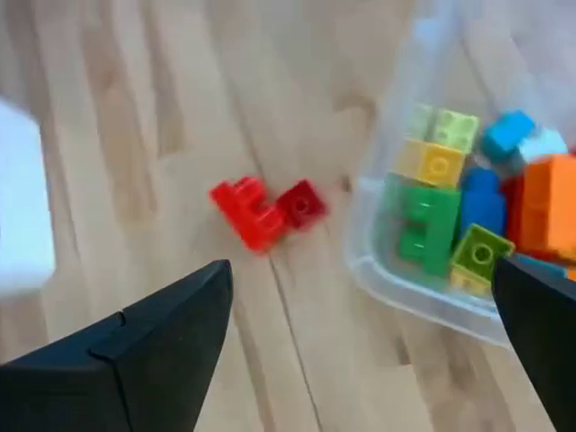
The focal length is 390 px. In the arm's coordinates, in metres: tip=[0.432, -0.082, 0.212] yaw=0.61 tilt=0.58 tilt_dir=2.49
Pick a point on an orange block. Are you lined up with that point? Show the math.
Orange block: at (573, 191)
Where the gripper would land: (400, 288)
Error right in the picture ~ 0.115 m
Error up in the picture ~ 0.062 m
Picture right, in the arm's axes = (cos(yaw), sin(yaw)) = (cos(0.61), sin(0.61)) = (0.820, 0.573)
Picture up, in the arm's axes = (-sin(yaw), cos(yaw)) = (-0.573, 0.820)
Move = error right * picture right + error up * picture up = 0.115 * (0.820, 0.573) + 0.062 * (-0.573, 0.820) = (0.059, 0.117) m
Goal = tip + move = (0.432, -0.082) + (0.059, 0.117) = (0.491, 0.035) m
Distance to move = sqrt(0.059**2 + 0.117**2) = 0.131 m
Lined up (within 0.02 m)? 0.131 >= 0.02, so no
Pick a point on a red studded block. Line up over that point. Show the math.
Red studded block: at (301, 204)
Where the gripper would land: (400, 288)
Error right in the picture ~ -0.077 m
Error up in the picture ~ 0.067 m
Picture right, in the arm's axes = (cos(yaw), sin(yaw)) = (cos(0.61), sin(0.61)) = (0.820, 0.573)
Picture up, in the arm's axes = (-sin(yaw), cos(yaw)) = (-0.573, 0.820)
Move = error right * picture right + error up * picture up = -0.077 * (0.820, 0.573) + 0.067 * (-0.573, 0.820) = (-0.102, 0.011) m
Goal = tip + move = (0.432, -0.082) + (-0.102, 0.011) = (0.330, -0.071) m
Distance to move = sqrt((-0.102)**2 + 0.011**2) = 0.103 m
Lined up to begin with (within 0.02 m)? 0.103 >= 0.02, so no
